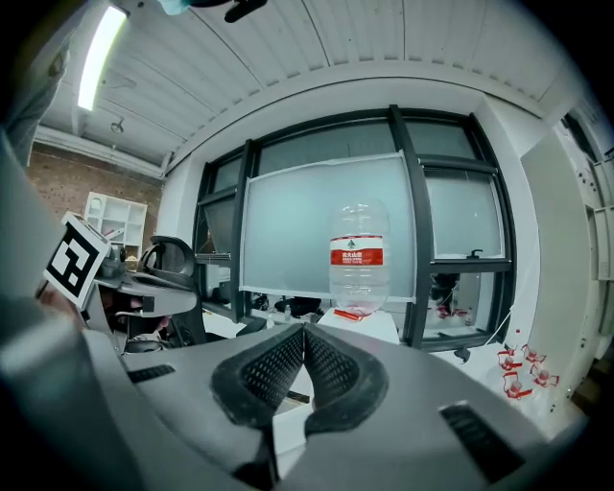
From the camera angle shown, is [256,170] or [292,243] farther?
[256,170]

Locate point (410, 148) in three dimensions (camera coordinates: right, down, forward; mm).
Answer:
(826, -819, 871)

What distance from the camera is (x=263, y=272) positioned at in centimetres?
136.1

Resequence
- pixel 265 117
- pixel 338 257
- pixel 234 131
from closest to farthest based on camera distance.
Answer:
pixel 338 257 → pixel 265 117 → pixel 234 131

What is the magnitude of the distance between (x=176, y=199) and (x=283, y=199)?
1.647 metres

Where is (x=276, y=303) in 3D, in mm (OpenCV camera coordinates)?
(-333, 591, 1534)

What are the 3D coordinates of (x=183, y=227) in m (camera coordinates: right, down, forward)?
(-1.625, -0.298, 1.564)

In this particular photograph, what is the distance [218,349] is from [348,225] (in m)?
0.481

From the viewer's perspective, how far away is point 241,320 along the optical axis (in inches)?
53.74

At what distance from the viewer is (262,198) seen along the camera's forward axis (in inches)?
55.63

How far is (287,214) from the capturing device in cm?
129.6

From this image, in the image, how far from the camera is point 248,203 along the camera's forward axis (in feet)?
4.828

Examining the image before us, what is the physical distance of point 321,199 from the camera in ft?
3.899

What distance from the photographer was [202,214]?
176.1 cm

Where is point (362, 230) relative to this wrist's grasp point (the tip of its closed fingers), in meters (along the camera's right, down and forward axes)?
(0.190, -0.118, 0.352)

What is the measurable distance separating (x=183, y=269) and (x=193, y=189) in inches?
73.82

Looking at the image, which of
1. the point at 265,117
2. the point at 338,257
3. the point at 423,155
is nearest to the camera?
the point at 338,257

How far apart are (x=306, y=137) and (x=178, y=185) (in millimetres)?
1878

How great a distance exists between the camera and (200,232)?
175.4 centimetres

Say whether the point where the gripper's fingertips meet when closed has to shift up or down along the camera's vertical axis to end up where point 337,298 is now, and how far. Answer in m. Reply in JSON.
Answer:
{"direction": "down", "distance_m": 0.128}

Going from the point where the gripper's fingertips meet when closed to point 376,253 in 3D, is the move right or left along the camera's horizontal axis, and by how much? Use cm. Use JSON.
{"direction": "right", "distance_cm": 23.4}

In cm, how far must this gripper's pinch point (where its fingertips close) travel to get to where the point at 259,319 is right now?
86.4

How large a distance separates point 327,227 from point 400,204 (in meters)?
0.605

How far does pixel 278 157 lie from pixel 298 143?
0.904 ft

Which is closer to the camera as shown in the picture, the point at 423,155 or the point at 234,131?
the point at 423,155

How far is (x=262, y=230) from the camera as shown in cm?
138.3

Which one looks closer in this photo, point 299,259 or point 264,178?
point 299,259
